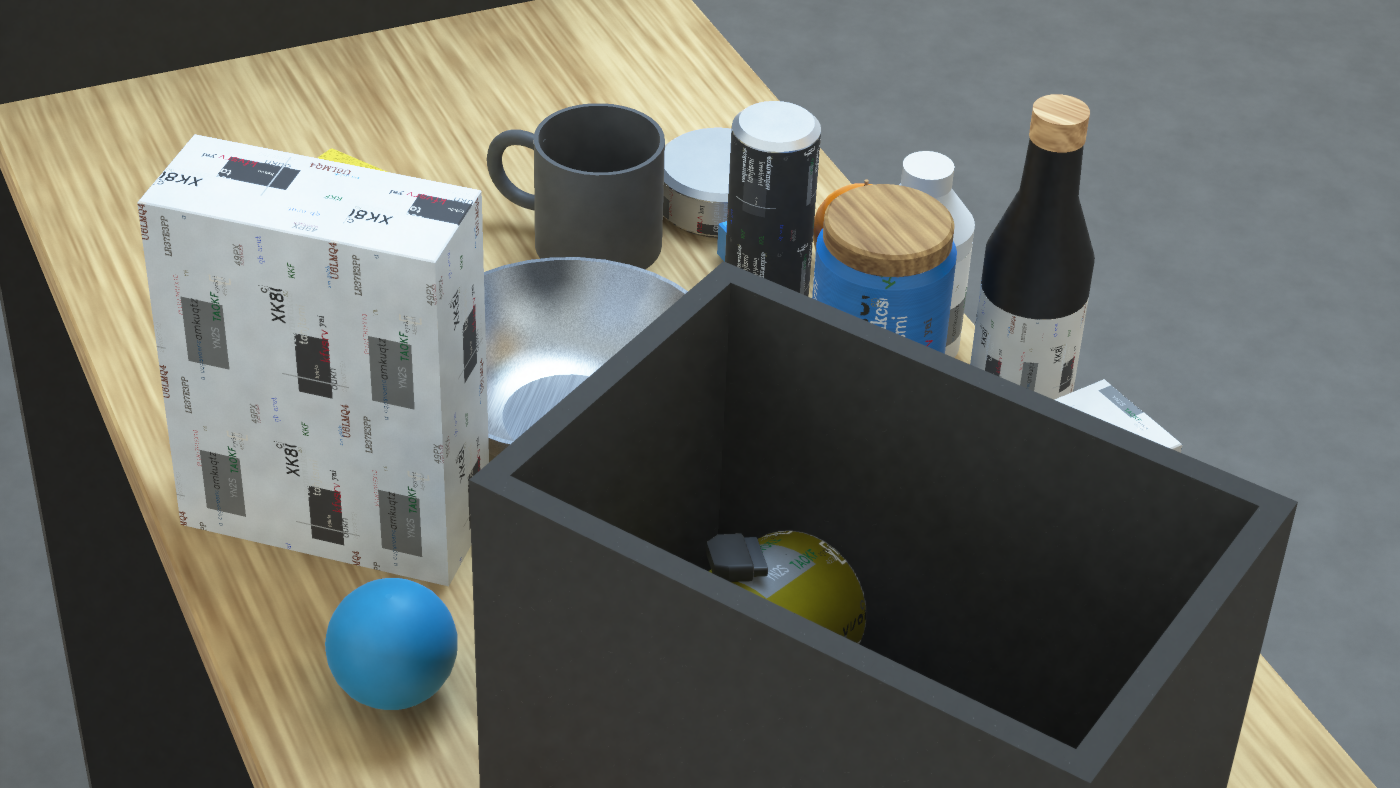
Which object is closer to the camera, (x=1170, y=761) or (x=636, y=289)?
(x=1170, y=761)

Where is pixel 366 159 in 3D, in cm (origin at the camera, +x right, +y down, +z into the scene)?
(-22.4, -15.7, 164.4)

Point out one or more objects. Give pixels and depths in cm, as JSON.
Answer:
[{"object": "ball", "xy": [391, 644], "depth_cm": 121.0}, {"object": "can", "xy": [773, 192], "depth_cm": 145.0}]

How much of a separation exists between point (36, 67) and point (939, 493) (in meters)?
0.806

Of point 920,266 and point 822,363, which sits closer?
point 822,363

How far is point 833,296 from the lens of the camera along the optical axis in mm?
1350

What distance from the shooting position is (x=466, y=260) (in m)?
1.237

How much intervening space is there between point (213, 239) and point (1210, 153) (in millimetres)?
2266

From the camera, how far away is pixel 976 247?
308.8 centimetres

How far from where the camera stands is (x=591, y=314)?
4.845 feet

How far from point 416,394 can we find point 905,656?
0.926 feet

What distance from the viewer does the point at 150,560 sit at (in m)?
1.981

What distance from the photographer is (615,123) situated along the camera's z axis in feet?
5.128

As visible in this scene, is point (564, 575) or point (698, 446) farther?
point (698, 446)

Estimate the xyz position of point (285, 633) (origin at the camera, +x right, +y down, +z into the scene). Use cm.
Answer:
(-21.9, 12.6, 129.4)

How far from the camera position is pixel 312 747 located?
4.041 feet

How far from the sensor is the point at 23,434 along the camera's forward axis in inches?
108.12

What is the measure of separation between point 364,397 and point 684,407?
179 mm
